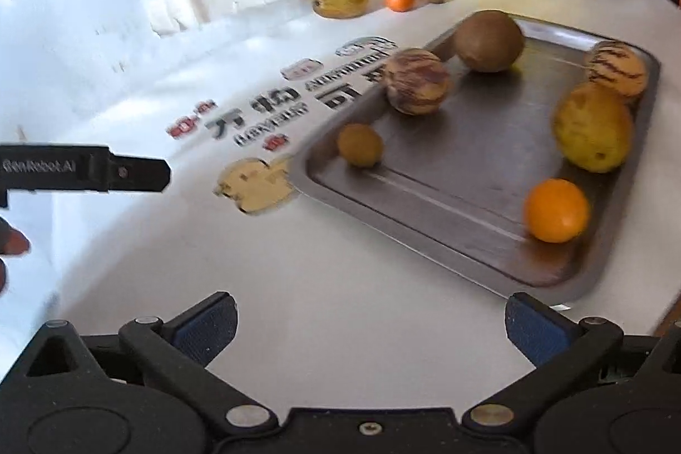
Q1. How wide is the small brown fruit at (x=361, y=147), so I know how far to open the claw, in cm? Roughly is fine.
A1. 3

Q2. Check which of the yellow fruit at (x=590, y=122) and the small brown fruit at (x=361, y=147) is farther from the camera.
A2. small brown fruit

